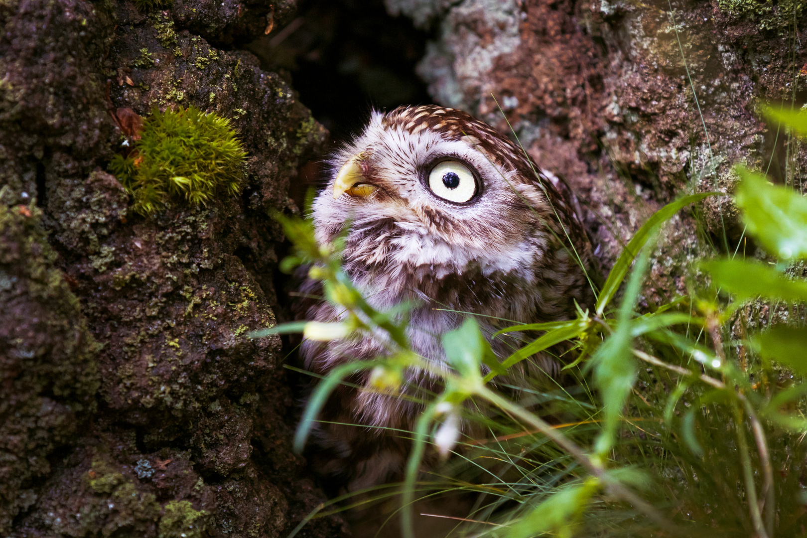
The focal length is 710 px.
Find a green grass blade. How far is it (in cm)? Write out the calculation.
Pixel: (639, 244)
Endpoints: (596, 309), (699, 193)
Apparent span = sqrt((699 - 596)**2 + (309 - 193)**2) = 155 px
Physical span ~ 3.7 cm
Distance = focal length * physical span / apparent span = 710 * 3.7 / 155 = 16.9 cm
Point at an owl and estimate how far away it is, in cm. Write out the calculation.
Pixel: (433, 260)
Endpoints: (336, 472), (494, 131)
Apparent span = sqrt((494 - 336)**2 + (472 - 131)**2) = 376 px
Physical span ~ 11.6 cm
Distance = focal length * physical span / apparent span = 710 * 11.6 / 376 = 21.9 cm
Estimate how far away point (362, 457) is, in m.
0.241
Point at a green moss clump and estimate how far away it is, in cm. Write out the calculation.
Pixel: (181, 160)
Endpoints: (118, 178), (240, 144)
Apparent span = sqrt((240 - 118)**2 + (178 - 144)**2) = 127 px
Physical span ~ 3.4 cm
Distance = focal length * physical span / apparent span = 710 * 3.4 / 127 = 19.0 cm
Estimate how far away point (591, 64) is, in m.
0.287
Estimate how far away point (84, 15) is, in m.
0.176
